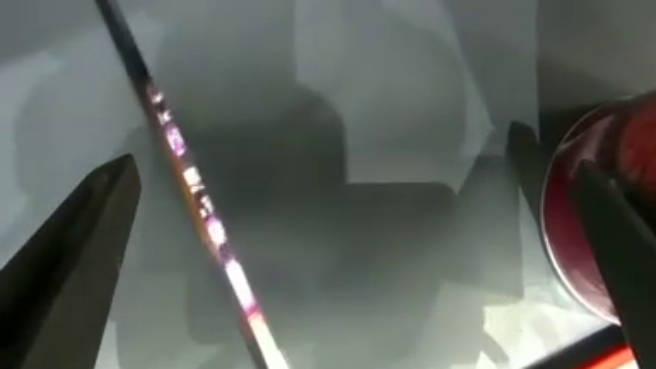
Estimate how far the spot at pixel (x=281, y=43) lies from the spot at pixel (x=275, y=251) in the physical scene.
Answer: About 6.0 centimetres.
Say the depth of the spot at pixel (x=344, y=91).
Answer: About 16.2 centimetres.
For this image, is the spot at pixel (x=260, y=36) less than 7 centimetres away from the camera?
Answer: No.
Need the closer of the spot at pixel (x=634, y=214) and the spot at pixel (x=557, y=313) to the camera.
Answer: The spot at pixel (x=634, y=214).
